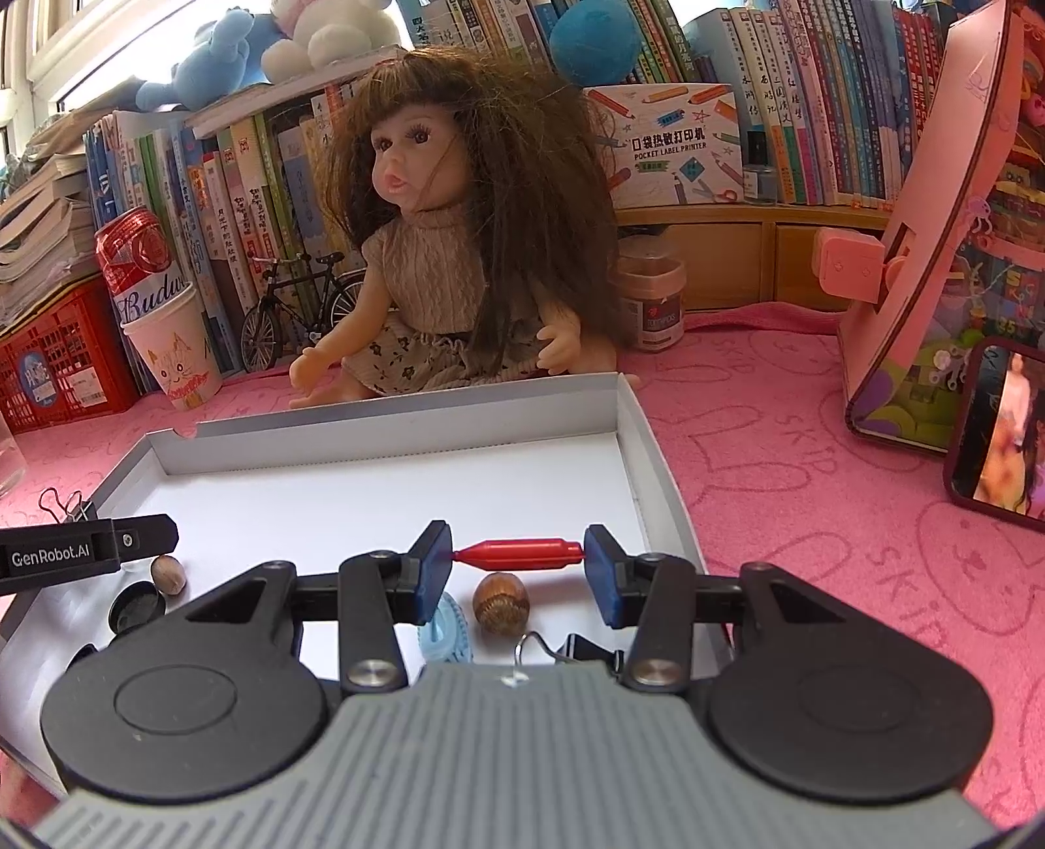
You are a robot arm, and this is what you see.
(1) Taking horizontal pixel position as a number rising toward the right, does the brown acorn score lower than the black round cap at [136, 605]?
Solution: no
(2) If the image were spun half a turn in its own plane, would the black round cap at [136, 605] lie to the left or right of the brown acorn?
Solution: right
